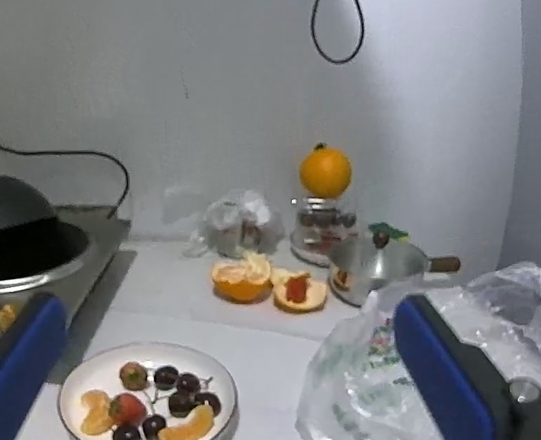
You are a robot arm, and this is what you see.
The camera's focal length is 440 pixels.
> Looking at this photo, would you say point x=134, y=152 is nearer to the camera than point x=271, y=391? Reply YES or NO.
NO
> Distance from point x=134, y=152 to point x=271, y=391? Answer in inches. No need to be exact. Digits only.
22
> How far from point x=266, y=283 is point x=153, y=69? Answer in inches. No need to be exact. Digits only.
18
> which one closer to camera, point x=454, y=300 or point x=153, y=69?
point x=454, y=300
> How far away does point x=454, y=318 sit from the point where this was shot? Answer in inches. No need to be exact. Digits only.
21
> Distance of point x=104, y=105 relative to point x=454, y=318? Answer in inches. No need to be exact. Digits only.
29
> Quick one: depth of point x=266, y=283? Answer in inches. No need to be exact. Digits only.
26
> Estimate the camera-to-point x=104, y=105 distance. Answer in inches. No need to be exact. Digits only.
31
